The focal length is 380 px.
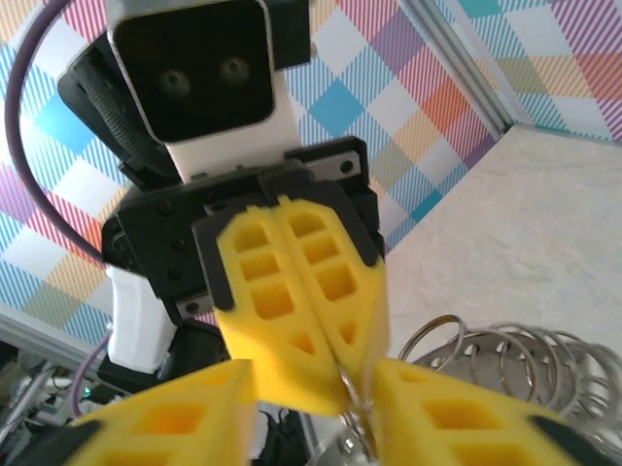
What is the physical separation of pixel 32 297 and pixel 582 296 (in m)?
0.968

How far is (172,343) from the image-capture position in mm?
446

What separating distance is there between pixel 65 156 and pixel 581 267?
860 mm

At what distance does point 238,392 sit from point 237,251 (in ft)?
0.150

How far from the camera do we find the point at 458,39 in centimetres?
74.3

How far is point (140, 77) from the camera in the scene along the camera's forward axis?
0.107 meters

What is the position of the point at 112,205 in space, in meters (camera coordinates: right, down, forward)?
(-0.378, -0.057, 0.739)

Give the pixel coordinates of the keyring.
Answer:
(505, 359)

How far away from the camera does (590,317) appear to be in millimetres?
485

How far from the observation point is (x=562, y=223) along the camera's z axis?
59.2 centimetres

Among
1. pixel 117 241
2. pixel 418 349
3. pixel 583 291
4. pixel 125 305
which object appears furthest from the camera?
pixel 418 349

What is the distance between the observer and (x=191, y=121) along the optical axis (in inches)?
4.80

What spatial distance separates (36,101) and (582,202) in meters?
0.909

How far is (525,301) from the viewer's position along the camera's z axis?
561 millimetres

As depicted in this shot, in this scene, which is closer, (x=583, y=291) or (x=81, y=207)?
(x=583, y=291)

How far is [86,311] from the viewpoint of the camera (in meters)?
0.810

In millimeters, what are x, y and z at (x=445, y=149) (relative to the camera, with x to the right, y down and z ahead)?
(316, -194, 865)

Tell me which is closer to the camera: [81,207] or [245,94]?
[245,94]
